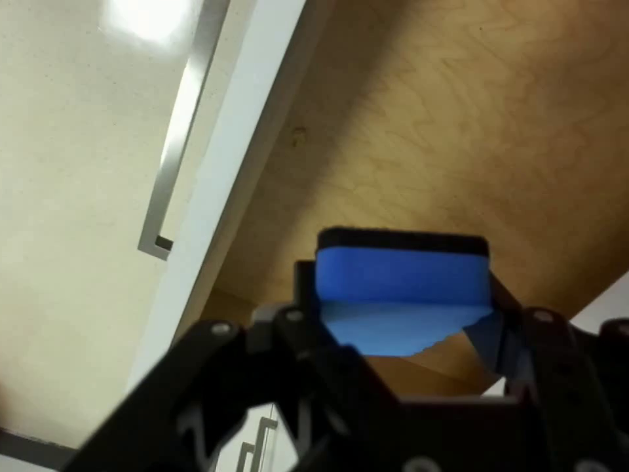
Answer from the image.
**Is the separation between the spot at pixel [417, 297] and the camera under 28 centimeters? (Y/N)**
Y.

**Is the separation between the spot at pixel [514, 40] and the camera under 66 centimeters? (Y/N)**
Y.

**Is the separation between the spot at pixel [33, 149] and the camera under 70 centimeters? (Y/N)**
N.

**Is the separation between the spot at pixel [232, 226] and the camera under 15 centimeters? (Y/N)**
N.

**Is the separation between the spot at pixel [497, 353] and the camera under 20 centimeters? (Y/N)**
Y.

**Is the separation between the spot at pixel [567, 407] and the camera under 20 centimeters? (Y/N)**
Y.

